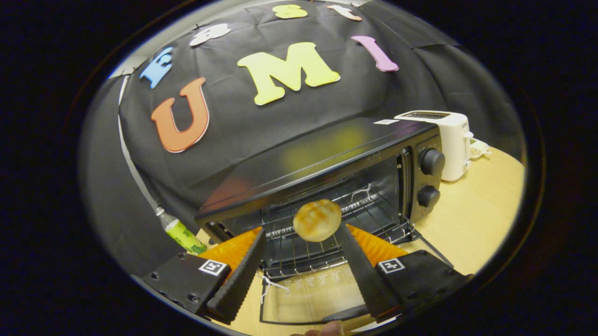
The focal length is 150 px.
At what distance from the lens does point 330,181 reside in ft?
0.43

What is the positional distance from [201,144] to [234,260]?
533mm

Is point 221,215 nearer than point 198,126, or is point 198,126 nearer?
point 221,215

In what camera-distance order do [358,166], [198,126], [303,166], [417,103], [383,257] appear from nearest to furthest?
[383,257], [358,166], [303,166], [198,126], [417,103]

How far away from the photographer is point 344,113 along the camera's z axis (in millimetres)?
490

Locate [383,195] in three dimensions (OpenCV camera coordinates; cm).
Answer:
(14.8, 4.6, 25.4)

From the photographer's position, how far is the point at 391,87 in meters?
0.48

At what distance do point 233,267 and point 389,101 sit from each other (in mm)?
732

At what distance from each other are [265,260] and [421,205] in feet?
0.88

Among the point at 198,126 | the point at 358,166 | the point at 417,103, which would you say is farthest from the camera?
the point at 417,103

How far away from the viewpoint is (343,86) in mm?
468

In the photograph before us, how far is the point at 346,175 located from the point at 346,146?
2.16 inches

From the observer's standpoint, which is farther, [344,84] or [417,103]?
[417,103]

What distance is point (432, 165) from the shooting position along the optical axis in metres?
0.13

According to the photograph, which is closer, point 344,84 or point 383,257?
point 383,257

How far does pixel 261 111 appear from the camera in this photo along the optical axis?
1.525ft

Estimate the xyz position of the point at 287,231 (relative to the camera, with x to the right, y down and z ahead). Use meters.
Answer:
(-0.030, 0.127, 0.275)

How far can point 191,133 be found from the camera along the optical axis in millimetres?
443

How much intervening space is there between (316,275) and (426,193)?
0.22 m

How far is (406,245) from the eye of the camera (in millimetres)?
179

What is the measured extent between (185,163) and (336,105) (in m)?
0.62

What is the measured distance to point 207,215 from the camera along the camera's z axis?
135mm

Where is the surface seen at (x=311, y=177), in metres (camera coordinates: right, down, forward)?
(0.007, 0.004, 0.131)
